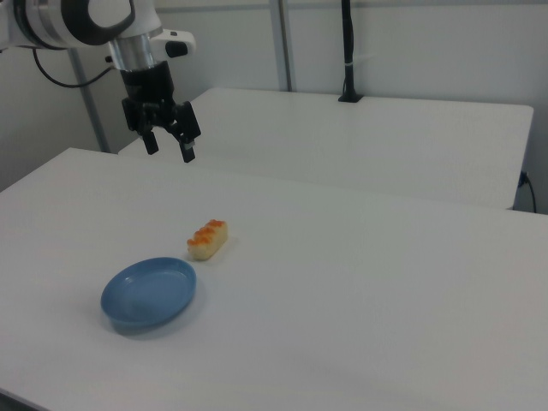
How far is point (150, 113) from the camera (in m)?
0.86
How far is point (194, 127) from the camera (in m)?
0.84
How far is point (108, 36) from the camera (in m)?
0.71
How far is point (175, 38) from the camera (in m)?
0.79
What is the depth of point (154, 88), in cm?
81.0
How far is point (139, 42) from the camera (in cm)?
76.6
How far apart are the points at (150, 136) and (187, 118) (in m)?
0.12
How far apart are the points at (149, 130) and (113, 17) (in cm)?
25.2
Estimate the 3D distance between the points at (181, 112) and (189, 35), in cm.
11.9
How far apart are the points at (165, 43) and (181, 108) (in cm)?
10.0
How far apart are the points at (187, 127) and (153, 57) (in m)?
0.12
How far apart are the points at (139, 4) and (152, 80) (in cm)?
11.2
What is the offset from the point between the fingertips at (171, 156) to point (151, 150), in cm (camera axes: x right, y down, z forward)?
-3.9, -1.2, 1.8
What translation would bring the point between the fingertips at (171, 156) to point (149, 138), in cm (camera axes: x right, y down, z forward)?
-4.1, -3.3, 0.8
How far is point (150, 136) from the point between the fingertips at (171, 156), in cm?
5.4
